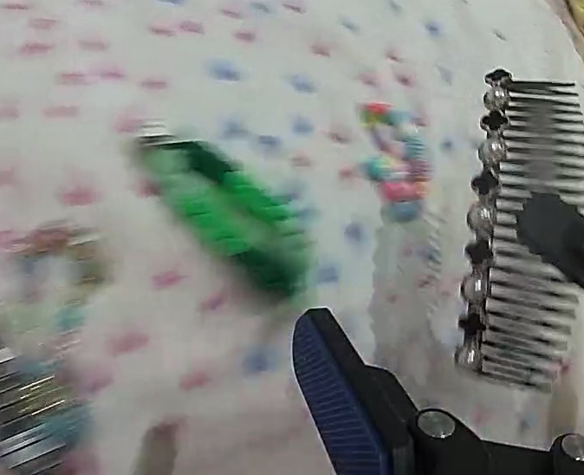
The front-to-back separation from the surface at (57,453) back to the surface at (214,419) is 1.1 inches.
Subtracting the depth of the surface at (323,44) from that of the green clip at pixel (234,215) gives -3.1 inches.
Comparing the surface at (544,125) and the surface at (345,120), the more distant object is the surface at (345,120).
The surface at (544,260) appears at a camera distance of 6.9 inches.
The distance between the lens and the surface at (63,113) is 7.5 inches.
